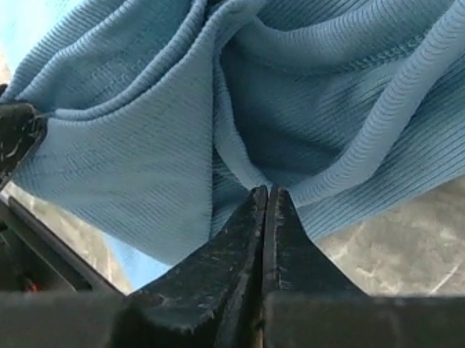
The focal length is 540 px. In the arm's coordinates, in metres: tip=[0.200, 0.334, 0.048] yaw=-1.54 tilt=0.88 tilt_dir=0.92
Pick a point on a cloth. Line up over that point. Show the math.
Cloth: at (343, 6)
Spot straight below the gripper: (309, 182)
Error right in the picture ≈ 0.000 m
Error up in the picture ≈ 0.050 m
Picture right, in the arm's axes = (cos(yaw), sin(yaw)) = (cos(-1.54), sin(-1.54)) = (0.031, -1.000)
Picture up, in the arm's axes = (-sin(yaw), cos(yaw)) = (1.000, 0.031)
Move = error right * picture right + error up * picture up = 0.000 * (0.031, -1.000) + 0.050 * (1.000, 0.031) = (0.050, 0.002) m
New position = tip + move = (0.200, 0.334) + (0.050, 0.002) = (0.250, 0.336) m
Distance to move = sqrt(0.050^2 + 0.002^2) = 0.050 m
Lined up to begin with (within 0.02 m)? 0.050 >= 0.02, so no
